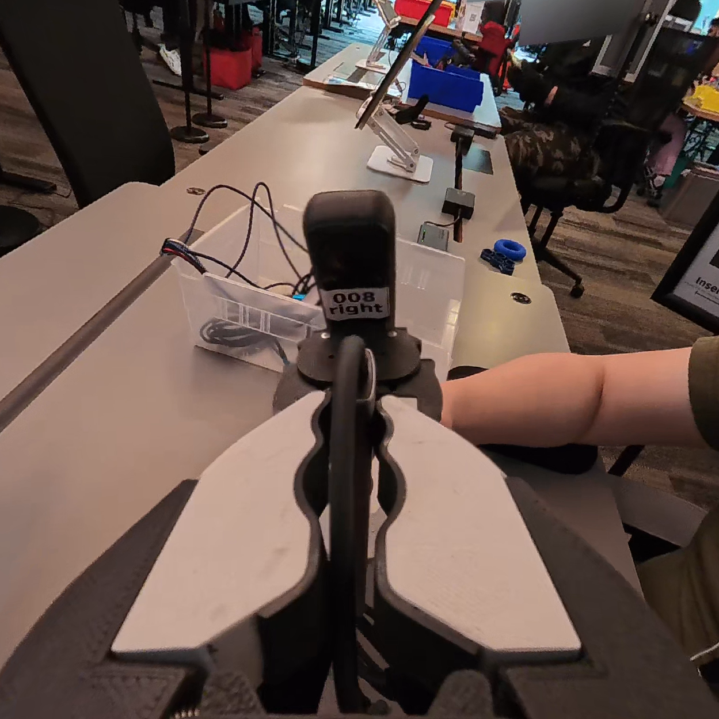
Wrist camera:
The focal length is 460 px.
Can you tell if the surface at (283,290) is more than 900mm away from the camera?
No
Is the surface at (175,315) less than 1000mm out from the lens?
Yes
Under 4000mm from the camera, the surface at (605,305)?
Yes
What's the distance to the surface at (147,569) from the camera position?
Estimated at 70mm.
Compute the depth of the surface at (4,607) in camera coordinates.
I'd say 281mm.
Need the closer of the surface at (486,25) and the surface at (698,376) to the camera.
The surface at (698,376) is closer to the camera.
